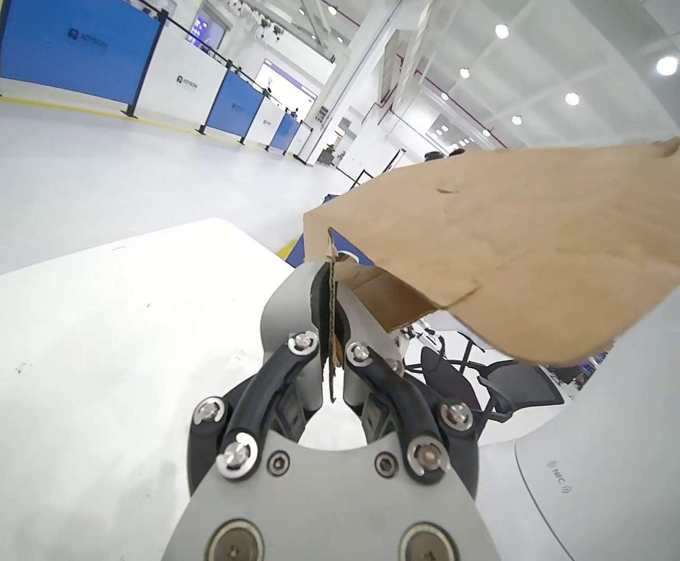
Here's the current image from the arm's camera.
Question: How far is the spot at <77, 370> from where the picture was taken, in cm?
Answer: Around 28 cm.

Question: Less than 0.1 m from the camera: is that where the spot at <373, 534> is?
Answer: Yep.

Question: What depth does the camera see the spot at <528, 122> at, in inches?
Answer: Around 195 in.

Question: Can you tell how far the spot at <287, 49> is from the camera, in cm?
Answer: Around 553 cm.

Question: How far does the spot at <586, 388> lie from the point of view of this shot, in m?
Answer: Around 0.33 m.

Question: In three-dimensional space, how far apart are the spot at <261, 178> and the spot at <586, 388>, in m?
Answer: Around 4.47 m.

